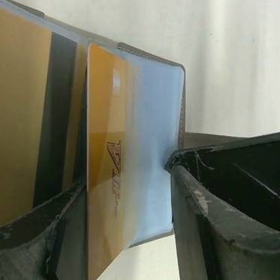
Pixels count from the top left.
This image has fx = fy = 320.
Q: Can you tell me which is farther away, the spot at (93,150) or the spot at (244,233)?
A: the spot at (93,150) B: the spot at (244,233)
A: A
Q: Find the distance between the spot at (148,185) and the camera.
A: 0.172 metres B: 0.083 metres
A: A
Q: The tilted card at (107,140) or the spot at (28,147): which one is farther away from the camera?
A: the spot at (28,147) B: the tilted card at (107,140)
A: B
